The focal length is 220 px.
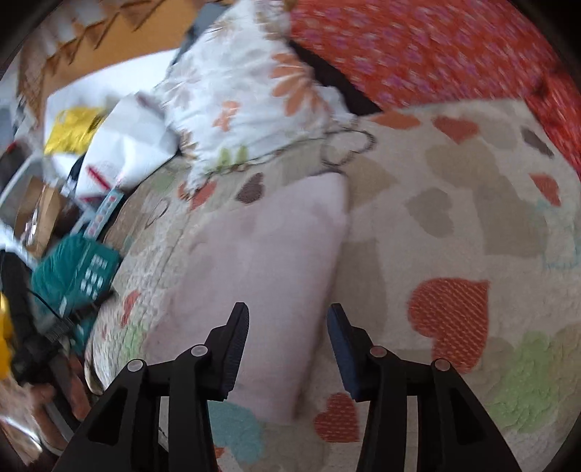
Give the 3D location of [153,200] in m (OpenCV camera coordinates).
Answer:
(-0.461, -0.167, 0.656)

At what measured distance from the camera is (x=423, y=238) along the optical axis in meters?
0.198

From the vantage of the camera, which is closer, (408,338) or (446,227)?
(408,338)

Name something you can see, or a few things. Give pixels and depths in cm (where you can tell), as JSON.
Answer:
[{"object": "heart-print quilt", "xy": [454, 218], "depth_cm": 19.0}, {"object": "folded pale-pink garment", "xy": [261, 276]}]

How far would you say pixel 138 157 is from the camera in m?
0.602

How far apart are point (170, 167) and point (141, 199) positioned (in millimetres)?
163

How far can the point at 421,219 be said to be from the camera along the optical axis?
0.687 feet

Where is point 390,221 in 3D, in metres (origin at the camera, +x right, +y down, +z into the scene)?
(0.114, -0.030, 0.226)

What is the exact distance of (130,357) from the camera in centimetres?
28.7

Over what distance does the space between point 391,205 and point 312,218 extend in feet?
0.312

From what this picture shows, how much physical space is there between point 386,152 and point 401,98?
0.221 m

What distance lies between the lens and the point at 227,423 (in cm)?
16.8

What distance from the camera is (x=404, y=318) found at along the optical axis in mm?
166

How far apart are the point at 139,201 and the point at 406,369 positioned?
833mm

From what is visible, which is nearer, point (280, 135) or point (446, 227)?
point (446, 227)

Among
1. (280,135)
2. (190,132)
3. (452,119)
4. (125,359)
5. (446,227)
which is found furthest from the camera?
(190,132)

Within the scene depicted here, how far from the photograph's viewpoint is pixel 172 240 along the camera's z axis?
1.453 ft

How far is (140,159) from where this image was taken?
0.609m
